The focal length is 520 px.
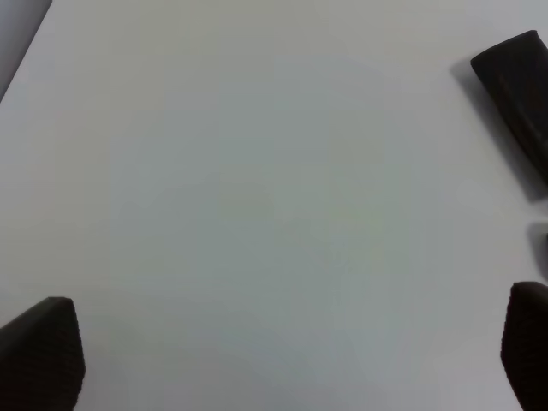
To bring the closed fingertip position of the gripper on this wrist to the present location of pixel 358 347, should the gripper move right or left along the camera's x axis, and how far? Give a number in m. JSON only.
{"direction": "right", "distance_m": 0.054}

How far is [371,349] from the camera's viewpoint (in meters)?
0.368

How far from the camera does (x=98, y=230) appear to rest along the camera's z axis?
40.6 cm

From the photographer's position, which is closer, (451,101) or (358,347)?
(358,347)

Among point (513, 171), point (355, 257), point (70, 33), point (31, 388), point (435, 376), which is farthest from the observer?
point (70, 33)

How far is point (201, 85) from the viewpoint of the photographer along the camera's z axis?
0.493 m

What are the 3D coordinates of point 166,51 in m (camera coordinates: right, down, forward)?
(-0.108, -0.152, 0.514)

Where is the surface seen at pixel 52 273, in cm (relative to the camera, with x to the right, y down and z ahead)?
(-16.4, 4.9, 38.6)

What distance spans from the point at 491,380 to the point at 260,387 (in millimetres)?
158

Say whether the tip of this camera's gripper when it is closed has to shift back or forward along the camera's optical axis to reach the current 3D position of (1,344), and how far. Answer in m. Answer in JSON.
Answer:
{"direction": "back", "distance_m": 0.025}

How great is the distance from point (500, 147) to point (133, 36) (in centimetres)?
36.6

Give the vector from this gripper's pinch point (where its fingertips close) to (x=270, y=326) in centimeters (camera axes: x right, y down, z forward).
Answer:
(-0.8, 5.8, 25.3)

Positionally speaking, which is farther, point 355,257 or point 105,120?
point 105,120

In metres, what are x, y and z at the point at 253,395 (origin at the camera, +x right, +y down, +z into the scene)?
(-0.015, 0.125, 0.348)

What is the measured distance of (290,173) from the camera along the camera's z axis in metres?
0.445

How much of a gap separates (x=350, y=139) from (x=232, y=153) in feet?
0.349

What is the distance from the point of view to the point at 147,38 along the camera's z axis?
52.2 centimetres

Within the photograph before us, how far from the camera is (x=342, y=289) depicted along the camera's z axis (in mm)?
390

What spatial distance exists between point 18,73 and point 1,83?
0.073ft

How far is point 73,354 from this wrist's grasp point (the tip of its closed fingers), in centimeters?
4.9

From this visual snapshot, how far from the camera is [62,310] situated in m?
0.112

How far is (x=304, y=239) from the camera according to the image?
0.411 m

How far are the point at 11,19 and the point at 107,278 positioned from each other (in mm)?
303

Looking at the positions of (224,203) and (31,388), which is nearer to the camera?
(31,388)

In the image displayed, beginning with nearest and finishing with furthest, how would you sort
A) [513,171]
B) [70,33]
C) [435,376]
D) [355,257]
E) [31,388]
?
[31,388] → [435,376] → [355,257] → [513,171] → [70,33]

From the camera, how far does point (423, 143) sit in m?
0.469

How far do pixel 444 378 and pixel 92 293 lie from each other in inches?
10.02
